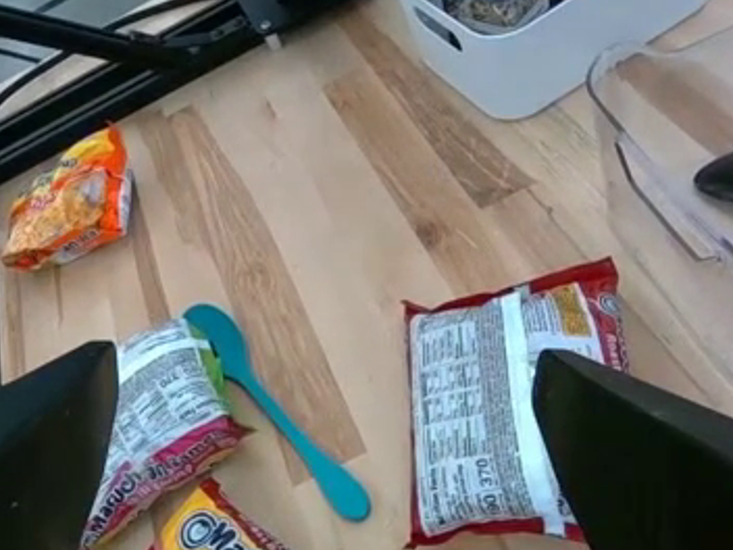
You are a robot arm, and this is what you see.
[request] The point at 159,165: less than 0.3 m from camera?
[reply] no
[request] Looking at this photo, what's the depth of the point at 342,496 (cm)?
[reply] The camera is 37.2 cm from the point at 342,496.
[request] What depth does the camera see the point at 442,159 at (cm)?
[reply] Around 49.3 cm.
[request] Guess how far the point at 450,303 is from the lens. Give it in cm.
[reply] The camera is 40.2 cm from the point at 450,303.
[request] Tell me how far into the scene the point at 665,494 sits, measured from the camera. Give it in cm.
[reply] It's 8.2 cm away.
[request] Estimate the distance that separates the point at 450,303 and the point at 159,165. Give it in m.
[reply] Around 0.305 m, point to point.
